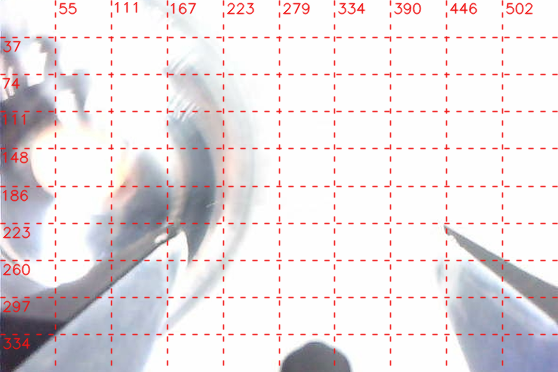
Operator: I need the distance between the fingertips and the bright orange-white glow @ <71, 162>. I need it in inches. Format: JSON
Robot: {"value_in": 10}
